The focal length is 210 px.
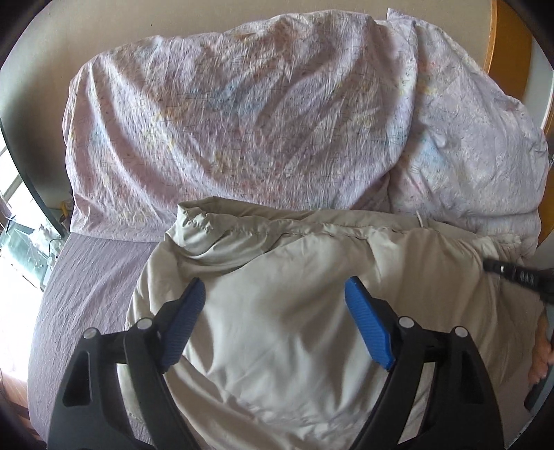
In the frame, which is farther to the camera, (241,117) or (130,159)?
(130,159)

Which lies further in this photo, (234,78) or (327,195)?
(327,195)

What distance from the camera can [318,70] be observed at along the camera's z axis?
7.44 inches

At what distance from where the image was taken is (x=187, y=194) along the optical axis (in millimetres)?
263

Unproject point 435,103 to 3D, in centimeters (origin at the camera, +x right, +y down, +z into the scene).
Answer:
(22.0, -16.9, 19.6)

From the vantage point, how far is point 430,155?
23.1cm

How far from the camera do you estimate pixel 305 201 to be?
0.829 ft

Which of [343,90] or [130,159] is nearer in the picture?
[343,90]

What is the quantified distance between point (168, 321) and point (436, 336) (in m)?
0.112

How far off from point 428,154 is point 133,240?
0.456m

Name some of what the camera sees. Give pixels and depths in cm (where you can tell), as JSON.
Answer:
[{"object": "bulky pink patterned duvet", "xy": [242, 114], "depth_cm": 20.7}, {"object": "large beige garment", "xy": [277, 312]}, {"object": "lilac bed sheet", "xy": [80, 294]}, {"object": "wooden headboard", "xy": [506, 42]}]

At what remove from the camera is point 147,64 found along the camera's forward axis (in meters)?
0.172

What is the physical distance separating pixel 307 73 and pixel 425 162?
19.8 centimetres

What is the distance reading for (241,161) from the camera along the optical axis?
9.11 inches

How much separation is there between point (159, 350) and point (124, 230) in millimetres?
302

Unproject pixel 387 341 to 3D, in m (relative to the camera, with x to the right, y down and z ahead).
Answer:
(0.043, 0.045, 0.066)

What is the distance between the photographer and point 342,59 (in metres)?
0.181

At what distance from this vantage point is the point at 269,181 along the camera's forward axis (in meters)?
0.246
